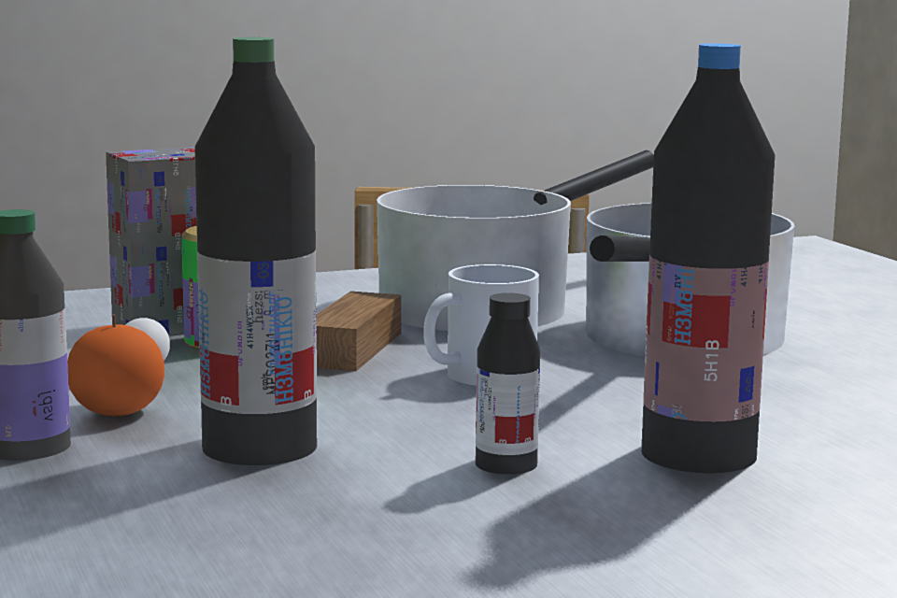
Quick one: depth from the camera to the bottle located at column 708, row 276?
115.0cm.

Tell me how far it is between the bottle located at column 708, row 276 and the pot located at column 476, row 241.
43.9cm.

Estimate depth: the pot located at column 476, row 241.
155.8cm.

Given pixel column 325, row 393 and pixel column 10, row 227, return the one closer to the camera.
Pixel column 10, row 227.

